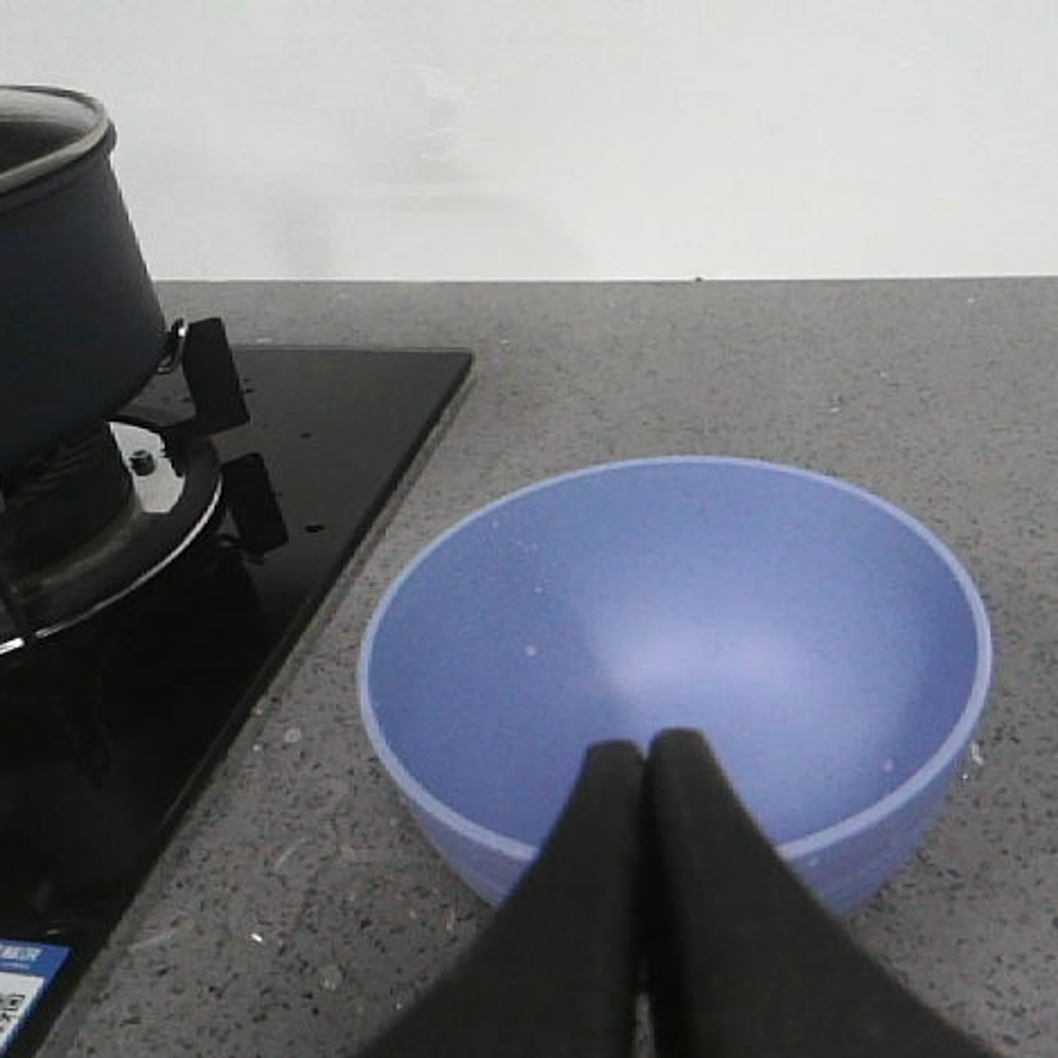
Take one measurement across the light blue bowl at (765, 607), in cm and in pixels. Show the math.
Actual size ≈ 14.2 cm
Opposite edges: (359, 673), (986, 689)
Size in the image = sqrt((986 - 359)^2 + (689 - 673)^2) = 627 px
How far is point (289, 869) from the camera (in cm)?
30.2
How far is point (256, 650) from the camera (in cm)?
37.6
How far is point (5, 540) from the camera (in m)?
0.39
